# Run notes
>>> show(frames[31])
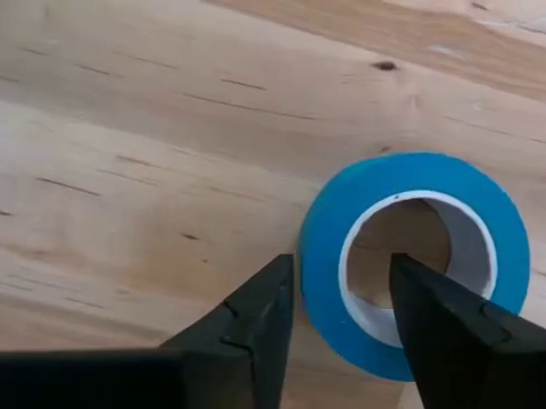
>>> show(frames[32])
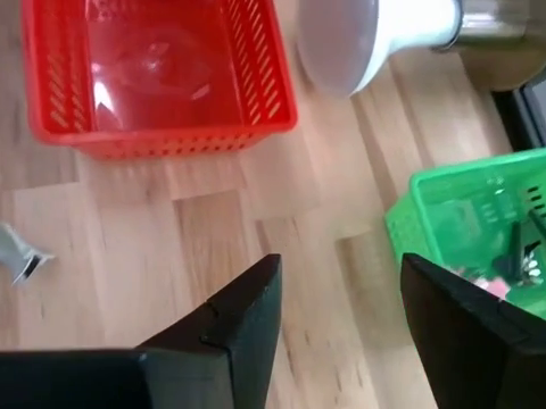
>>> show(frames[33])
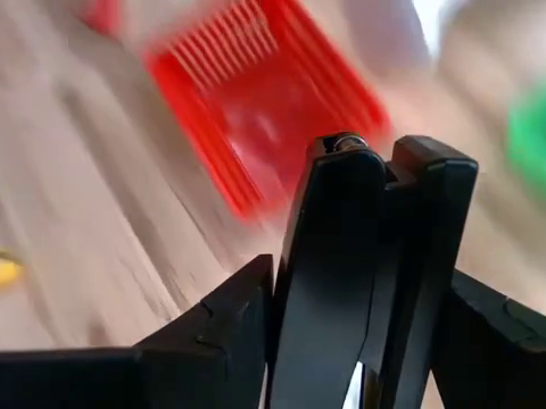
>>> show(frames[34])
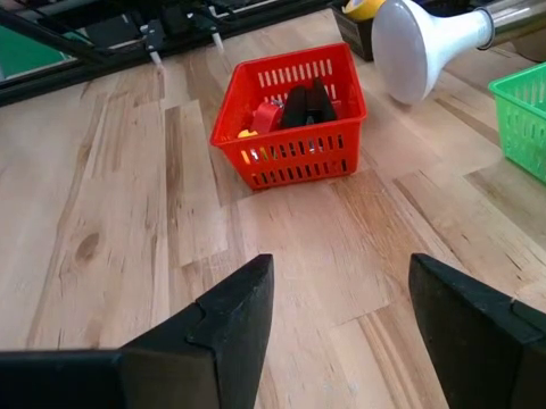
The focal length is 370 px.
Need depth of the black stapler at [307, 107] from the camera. 33.8 centimetres
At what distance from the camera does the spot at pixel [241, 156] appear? 28.4 centimetres
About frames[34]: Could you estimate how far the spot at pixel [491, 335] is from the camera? 6.3 centimetres
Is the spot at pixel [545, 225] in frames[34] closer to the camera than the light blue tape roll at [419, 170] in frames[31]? nope
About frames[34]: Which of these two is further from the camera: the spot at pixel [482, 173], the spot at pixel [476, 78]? the spot at pixel [476, 78]
